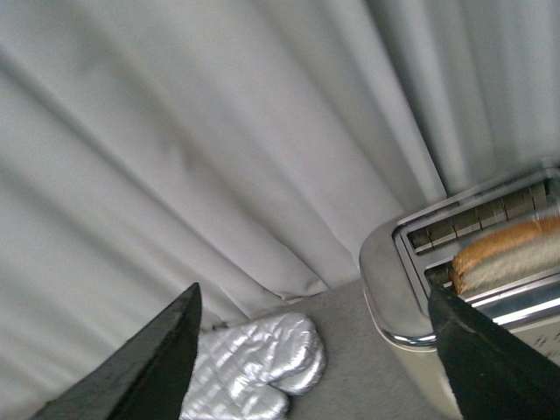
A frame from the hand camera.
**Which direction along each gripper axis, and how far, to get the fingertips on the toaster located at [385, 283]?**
Right by 90 mm, down by 152 mm and forward by 176 mm.

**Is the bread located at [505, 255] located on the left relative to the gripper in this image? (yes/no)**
No.

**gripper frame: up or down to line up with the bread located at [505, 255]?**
Down.

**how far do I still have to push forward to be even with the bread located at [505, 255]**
143 mm.

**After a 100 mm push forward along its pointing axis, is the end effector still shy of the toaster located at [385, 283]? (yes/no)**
Yes.

